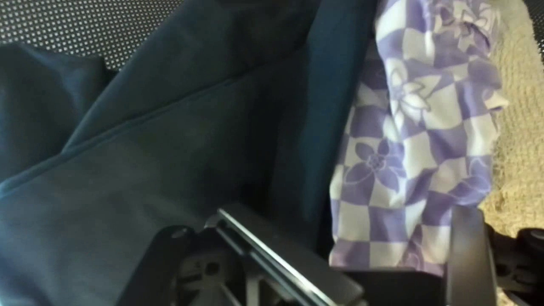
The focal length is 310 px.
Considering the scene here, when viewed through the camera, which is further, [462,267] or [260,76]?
[260,76]

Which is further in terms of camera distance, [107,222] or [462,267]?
[107,222]

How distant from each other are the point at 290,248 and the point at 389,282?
2.9 cm

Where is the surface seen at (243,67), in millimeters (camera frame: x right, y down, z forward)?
(-13, -38, 136)

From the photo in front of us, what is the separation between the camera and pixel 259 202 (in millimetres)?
142

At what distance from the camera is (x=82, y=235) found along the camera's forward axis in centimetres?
12.0

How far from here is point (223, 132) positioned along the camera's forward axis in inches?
5.20

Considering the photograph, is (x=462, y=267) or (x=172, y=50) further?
(x=172, y=50)

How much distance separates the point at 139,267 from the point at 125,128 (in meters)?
0.057

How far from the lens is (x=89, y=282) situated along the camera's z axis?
0.403 ft

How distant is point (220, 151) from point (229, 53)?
0.042m

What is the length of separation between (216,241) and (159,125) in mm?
51

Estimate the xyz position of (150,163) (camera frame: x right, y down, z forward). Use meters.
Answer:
(-0.049, 0.003, 0.123)

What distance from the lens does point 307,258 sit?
8.7cm

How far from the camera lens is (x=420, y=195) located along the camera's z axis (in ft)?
0.392

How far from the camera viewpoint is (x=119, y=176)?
0.397 feet

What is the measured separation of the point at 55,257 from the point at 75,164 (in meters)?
0.037

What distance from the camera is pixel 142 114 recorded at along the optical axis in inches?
4.83

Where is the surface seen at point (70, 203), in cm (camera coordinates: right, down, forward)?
(-7.6, 1.8, 11.7)

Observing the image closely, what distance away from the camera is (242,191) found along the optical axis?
5.51 inches

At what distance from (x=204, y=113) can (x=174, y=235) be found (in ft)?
0.167
